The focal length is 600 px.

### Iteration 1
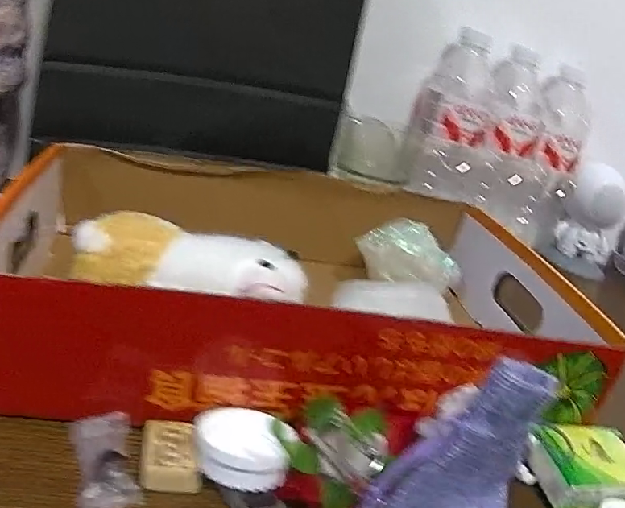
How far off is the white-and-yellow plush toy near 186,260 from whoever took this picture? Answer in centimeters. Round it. 29 cm.

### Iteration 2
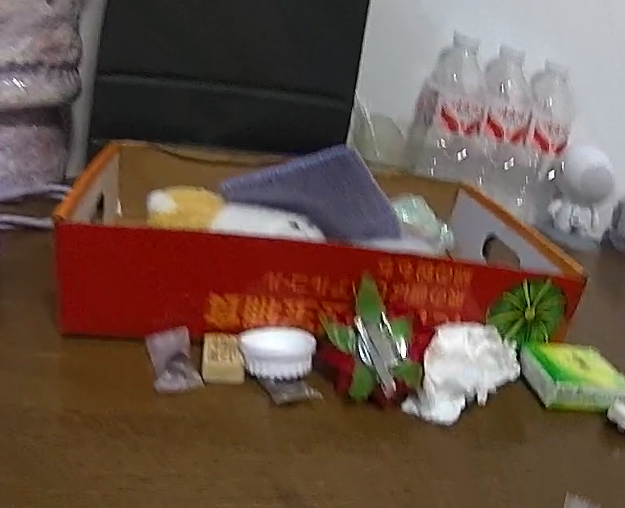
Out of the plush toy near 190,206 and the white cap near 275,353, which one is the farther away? The plush toy.

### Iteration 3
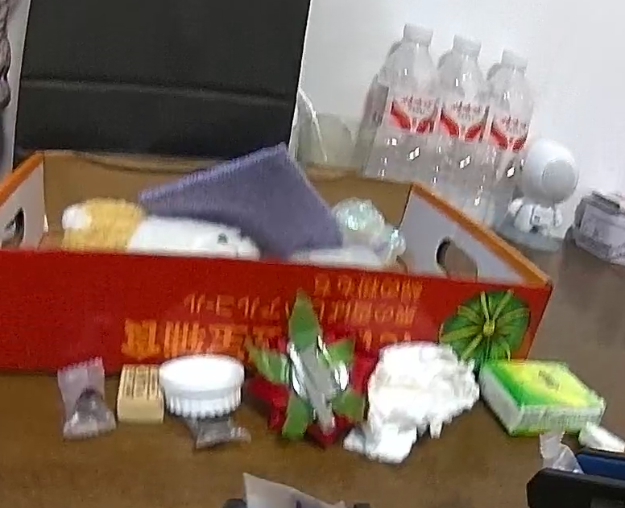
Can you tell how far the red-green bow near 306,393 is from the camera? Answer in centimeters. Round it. 27 cm.

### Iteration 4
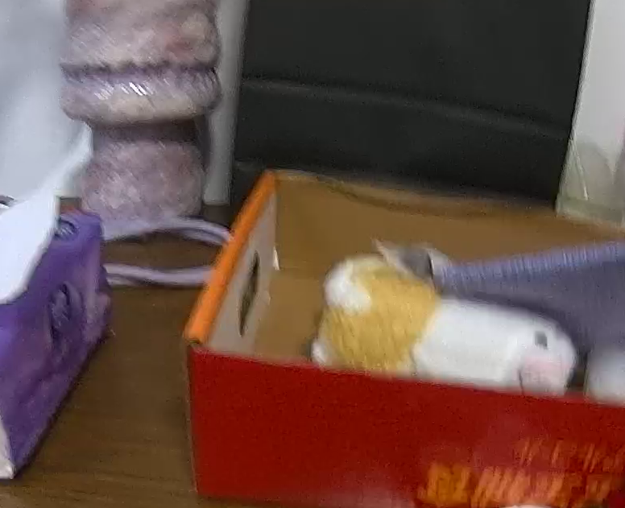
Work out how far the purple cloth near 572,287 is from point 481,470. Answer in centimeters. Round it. 9 cm.
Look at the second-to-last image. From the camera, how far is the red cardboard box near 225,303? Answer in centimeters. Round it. 29 cm.
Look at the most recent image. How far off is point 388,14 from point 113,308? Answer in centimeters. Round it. 28 cm.
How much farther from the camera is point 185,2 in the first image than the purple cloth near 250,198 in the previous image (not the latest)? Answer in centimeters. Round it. 11 cm.
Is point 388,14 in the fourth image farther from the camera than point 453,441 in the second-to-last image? Yes.
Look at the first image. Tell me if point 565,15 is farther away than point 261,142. Yes.
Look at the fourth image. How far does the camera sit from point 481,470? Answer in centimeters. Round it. 20 cm.
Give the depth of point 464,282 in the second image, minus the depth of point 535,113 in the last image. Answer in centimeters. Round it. -7 cm.
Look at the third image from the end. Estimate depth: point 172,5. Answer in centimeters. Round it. 54 cm.
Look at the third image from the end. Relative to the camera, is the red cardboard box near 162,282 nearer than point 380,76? Yes.
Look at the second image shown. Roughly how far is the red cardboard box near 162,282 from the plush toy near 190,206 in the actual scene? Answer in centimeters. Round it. 7 cm.
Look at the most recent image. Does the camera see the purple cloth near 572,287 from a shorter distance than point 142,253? Yes.
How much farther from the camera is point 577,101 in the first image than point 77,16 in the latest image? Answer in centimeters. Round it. 20 cm.
